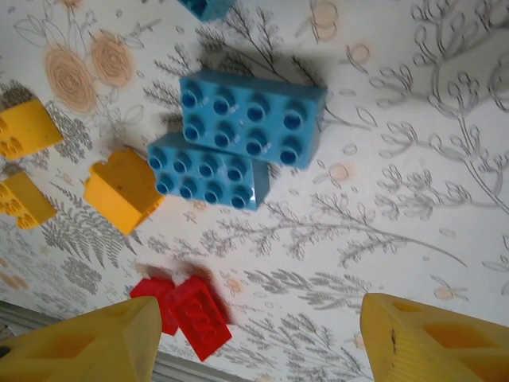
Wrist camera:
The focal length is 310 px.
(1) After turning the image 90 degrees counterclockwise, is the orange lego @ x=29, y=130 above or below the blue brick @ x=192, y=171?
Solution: below
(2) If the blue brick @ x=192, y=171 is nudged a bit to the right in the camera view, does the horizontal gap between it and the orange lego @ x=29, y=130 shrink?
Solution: no
